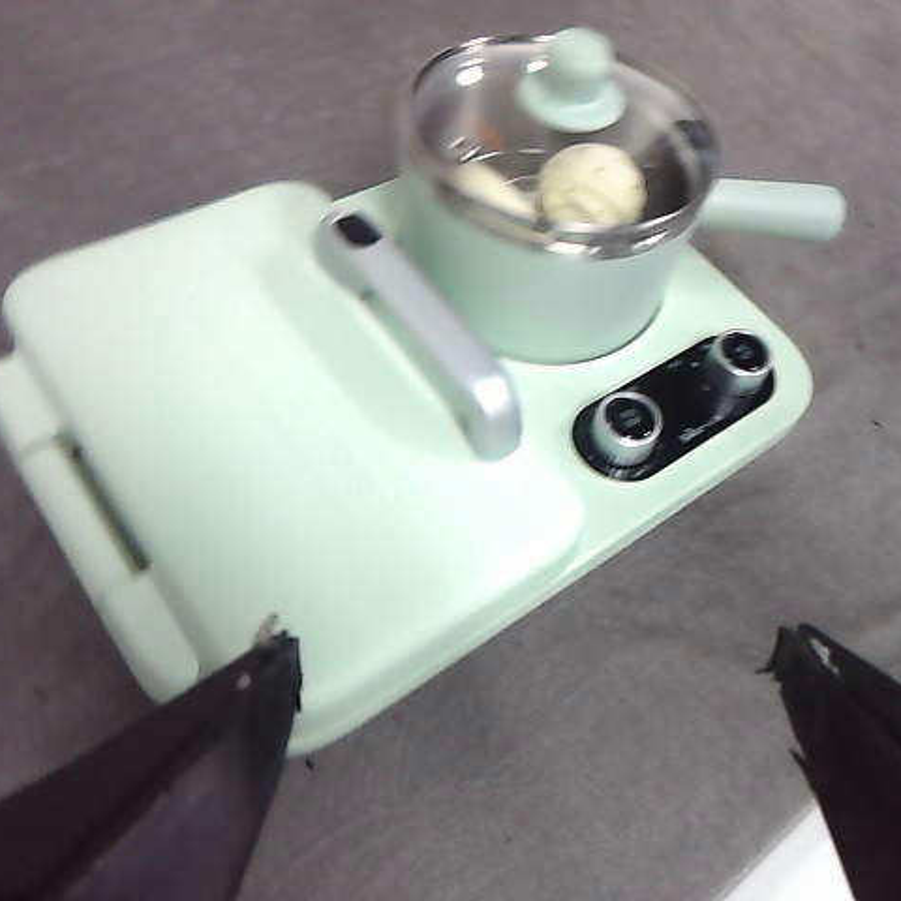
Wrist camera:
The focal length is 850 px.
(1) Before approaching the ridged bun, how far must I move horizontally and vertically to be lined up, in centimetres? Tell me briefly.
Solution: Go 2 centimetres to the right and 5 centimetres up.
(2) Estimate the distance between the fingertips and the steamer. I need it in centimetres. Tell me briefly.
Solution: 29 centimetres in a straight line.
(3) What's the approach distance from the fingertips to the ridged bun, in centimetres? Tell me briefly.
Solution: I'd say 33 centimetres.
